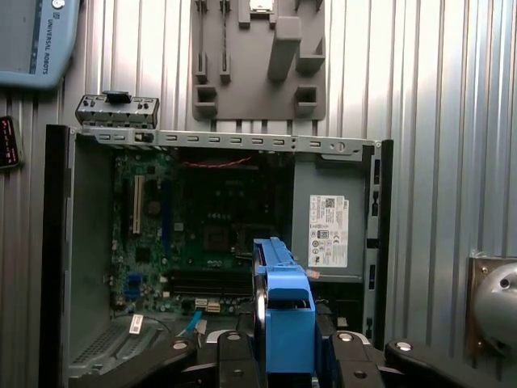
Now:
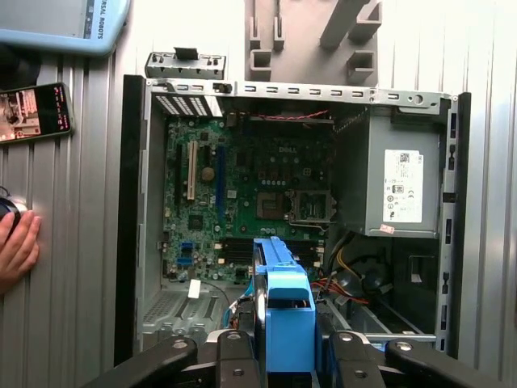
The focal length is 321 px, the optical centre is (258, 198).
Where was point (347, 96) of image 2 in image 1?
[269, 144]
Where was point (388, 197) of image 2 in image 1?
[313, 242]
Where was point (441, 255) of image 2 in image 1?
[365, 301]
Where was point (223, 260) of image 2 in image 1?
[168, 293]
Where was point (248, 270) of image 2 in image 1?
[195, 300]
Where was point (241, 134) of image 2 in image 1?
[187, 167]
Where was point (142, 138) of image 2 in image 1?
[66, 186]
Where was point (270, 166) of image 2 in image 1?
[215, 199]
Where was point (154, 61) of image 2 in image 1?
[85, 105]
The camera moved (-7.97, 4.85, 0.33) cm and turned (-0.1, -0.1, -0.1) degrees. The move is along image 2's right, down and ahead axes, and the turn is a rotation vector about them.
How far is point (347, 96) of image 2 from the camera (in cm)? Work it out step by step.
Same point in image 1: (269, 144)
Lens distortion: small
Without the rotation = (269, 144) rotated by (0.1, 0.1, 0.1) degrees = (270, 143)
Shift in x = 270 − 347 = -77 px
Pixels from centre = 270 − 258 = 12 px
Depth = (focal length × move right − pixels from centre × move ahead) ÷ shift = (321 × (-7.97) − 12 × 0.33) ÷ (-77) = (-2558.37 − 3.96) ÷ (-77) = -2562.33 ÷ (-77) = 33.3 cm
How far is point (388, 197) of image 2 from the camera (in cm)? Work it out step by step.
Same point in image 1: (313, 242)
Lens distortion: small
Without the rotation = (313, 242) rotated by (0.1, 0.1, 0.1) degrees = (313, 242)
Shift in x = 313 − 388 = -75 px
Pixels from centre = 313 − 258 = 55 px
Depth = (focal length × move right − pixels from centre × move ahead) ÷ shift = (321 × (-7.97) − 55 × 0.33) ÷ (-75) = (-2558.37 − 18.15) ÷ (-75) = -2576.52 ÷ (-75) = 34.4 cm
